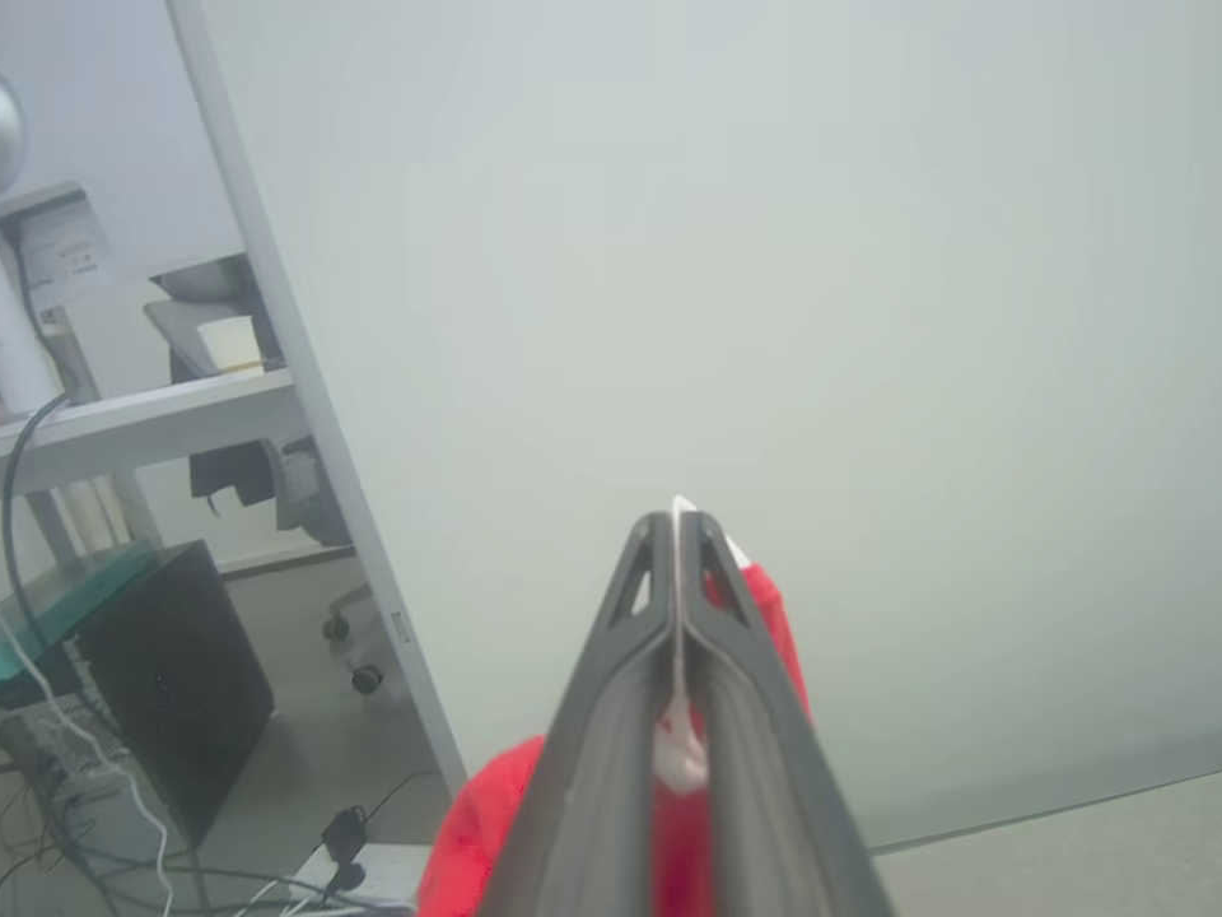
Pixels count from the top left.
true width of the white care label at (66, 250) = 0.069 meters
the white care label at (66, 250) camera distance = 0.514 meters
